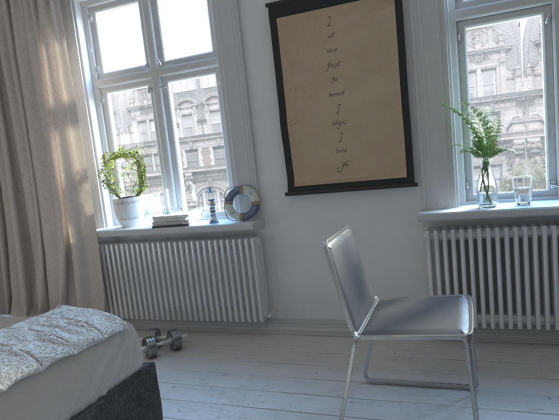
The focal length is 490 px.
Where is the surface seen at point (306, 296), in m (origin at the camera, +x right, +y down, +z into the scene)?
(0.17, 0.55, 3.09)

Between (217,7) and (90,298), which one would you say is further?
(90,298)

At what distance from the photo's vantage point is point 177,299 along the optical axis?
3.27 m

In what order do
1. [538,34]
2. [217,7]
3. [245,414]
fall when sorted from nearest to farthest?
[245,414], [538,34], [217,7]

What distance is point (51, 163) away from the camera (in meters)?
3.30

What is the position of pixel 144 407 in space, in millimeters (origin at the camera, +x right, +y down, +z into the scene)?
(-557, 816, 1999)

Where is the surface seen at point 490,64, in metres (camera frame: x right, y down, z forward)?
(1.14, -0.79, 2.66)

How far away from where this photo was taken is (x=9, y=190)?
3437 mm

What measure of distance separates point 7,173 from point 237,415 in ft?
7.99

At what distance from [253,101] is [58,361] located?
6.29ft

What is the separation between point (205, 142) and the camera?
10.9 feet

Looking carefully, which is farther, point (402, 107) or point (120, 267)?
point (120, 267)

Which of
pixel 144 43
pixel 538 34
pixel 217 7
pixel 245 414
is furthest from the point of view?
pixel 144 43

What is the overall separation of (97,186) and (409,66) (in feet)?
7.50

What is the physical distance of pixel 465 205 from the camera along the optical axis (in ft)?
8.93

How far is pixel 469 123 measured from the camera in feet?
8.22

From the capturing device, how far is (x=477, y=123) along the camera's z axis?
2.48 meters

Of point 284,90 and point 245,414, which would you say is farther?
point 284,90

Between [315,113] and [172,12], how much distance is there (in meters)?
1.26

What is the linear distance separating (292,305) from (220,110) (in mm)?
1354

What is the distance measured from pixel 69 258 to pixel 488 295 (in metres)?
2.75

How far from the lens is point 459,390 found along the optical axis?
7.19ft

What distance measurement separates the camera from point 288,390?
236cm
